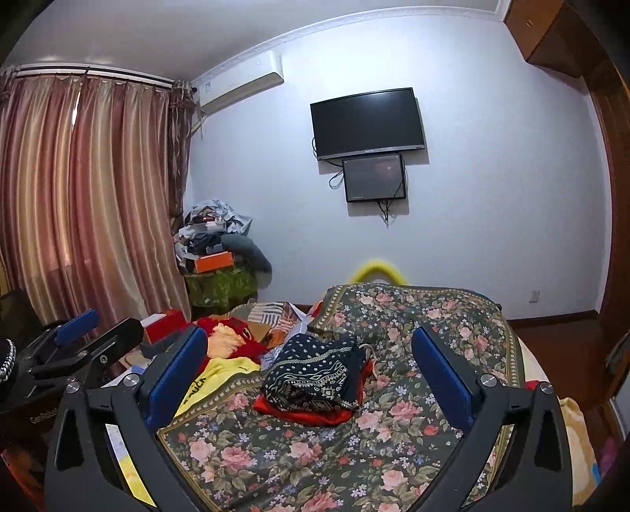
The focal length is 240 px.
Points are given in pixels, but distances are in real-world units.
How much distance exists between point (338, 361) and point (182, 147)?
2.283m

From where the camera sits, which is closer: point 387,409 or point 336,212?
point 387,409

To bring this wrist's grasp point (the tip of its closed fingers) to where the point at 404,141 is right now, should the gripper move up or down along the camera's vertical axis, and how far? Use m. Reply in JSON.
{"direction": "up", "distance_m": 0.780}

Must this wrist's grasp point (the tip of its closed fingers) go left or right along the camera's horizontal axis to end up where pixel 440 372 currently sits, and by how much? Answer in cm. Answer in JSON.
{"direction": "right", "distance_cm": 5.9}

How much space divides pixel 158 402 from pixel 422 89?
185.0cm

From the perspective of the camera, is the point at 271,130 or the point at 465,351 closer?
the point at 465,351

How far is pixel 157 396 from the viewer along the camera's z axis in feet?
0.219

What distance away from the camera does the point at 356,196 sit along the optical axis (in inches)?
59.48

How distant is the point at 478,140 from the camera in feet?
3.765

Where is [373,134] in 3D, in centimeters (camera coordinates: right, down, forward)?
(42.3, -80.7, 137.0)

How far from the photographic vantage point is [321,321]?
2.642 ft

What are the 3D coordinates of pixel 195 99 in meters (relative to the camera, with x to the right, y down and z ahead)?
(-1.137, -1.641, 1.881)

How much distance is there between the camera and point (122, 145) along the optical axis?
4.431 ft

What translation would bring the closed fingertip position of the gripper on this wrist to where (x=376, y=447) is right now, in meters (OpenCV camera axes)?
(0.126, 0.307, 0.208)

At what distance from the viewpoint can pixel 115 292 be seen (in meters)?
1.316

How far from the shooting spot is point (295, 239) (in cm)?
184.1

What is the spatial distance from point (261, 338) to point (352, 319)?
40.0cm

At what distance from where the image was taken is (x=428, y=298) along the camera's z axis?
85.9 cm

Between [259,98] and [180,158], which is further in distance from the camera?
[180,158]

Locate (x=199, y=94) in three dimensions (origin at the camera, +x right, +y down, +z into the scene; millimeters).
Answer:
(-1012, -1562, 1722)

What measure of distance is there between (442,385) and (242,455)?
1.483ft

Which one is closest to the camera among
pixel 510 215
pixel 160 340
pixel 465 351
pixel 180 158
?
pixel 465 351

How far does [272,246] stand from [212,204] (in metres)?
0.619

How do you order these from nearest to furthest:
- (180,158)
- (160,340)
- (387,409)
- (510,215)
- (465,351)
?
1. (387,409)
2. (465,351)
3. (160,340)
4. (510,215)
5. (180,158)

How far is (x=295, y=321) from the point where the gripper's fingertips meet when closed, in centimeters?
112.4

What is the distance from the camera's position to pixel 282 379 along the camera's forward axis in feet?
1.494

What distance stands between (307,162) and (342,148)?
29.9 cm
